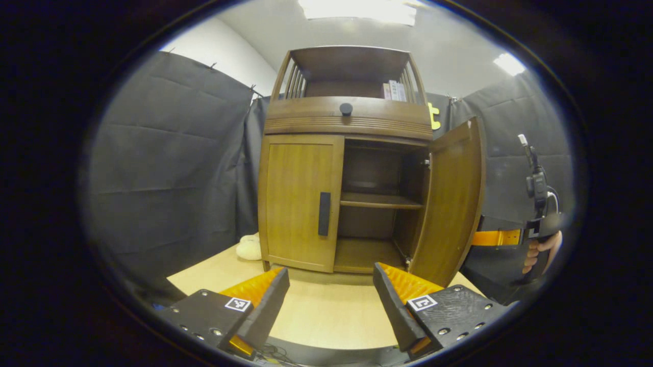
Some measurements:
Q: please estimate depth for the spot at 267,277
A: 98 mm
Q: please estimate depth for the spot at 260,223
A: 260 mm
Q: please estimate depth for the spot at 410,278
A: 83 mm
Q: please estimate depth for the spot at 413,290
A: 68 mm
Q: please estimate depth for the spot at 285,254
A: 261 mm
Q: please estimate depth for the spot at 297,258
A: 259 mm
